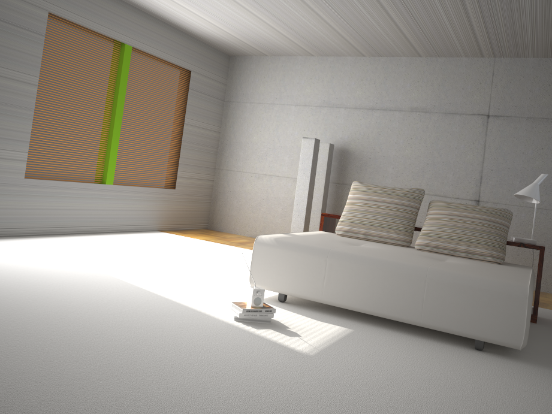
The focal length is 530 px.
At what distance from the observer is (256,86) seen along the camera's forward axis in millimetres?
9121

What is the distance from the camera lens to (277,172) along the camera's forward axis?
351 inches

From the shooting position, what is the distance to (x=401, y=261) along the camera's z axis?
407 centimetres

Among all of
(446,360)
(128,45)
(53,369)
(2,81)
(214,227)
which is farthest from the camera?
(214,227)

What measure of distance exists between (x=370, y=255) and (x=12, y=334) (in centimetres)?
252

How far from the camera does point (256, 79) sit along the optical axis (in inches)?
359

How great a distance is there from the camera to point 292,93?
8799 mm

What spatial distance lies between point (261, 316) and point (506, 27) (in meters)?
4.62

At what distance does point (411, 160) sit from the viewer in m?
7.92

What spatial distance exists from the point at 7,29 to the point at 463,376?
542 centimetres

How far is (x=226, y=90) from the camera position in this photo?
9386 millimetres

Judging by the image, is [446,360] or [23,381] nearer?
[23,381]

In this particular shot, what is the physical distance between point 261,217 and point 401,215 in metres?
3.97

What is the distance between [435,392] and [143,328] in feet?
5.65

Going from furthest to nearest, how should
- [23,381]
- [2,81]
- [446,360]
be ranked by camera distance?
[2,81], [446,360], [23,381]

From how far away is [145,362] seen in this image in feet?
9.07

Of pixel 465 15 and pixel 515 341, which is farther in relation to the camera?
pixel 465 15

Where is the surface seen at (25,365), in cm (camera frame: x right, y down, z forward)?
(-116, 73, 253)

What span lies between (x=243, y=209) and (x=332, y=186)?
168 centimetres

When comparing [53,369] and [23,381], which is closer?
[23,381]

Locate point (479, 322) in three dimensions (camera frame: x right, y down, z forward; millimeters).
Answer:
(1402, 793, 3742)

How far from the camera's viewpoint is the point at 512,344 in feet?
12.0

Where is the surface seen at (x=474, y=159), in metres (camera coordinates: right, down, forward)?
(2.82, -0.68, 7.52)
